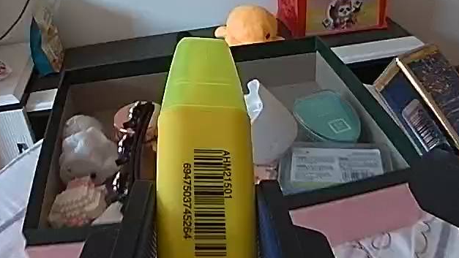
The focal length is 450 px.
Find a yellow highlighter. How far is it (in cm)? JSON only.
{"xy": [205, 212], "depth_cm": 10.6}
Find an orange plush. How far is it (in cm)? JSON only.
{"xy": [249, 24], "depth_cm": 124.8}
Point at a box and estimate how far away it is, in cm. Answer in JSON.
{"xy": [348, 7], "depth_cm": 135.1}
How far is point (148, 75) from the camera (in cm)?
48.2
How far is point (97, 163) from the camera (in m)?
0.362
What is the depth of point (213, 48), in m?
0.148
